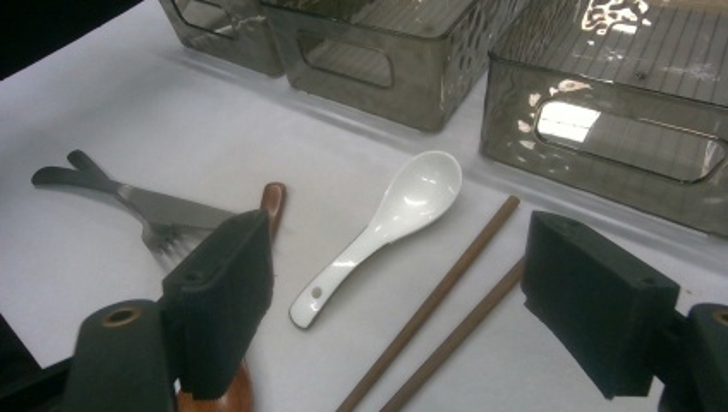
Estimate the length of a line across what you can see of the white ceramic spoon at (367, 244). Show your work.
Actual size ≈ 14.1 cm
Endpoints: (292, 320), (454, 158)
Apparent size = √((454 - 292)² + (320 - 158)²) = 229 px
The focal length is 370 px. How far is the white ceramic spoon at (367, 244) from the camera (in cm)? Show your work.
Depth = focal length × actual size / apparent size = 370 × 14.1 / 229 = 22.8 cm
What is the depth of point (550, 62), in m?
0.311
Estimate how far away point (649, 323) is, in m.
0.067
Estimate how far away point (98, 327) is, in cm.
6.0
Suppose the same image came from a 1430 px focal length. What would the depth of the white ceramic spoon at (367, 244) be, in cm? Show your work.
Depth = focal length × actual size / apparent size = 1430 × 14.1 / 229 = 88.0 cm
